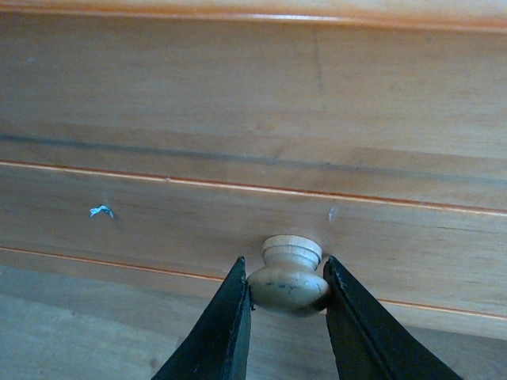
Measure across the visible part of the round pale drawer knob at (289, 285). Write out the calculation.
Real span: about 2.3 cm
Edges: (277, 313), (309, 239)
Span in pixels = sqrt((309 - 277)^2 + (313 - 239)^2) = 81 px
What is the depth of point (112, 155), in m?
0.08
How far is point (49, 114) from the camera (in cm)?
6.9
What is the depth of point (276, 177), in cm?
7.3
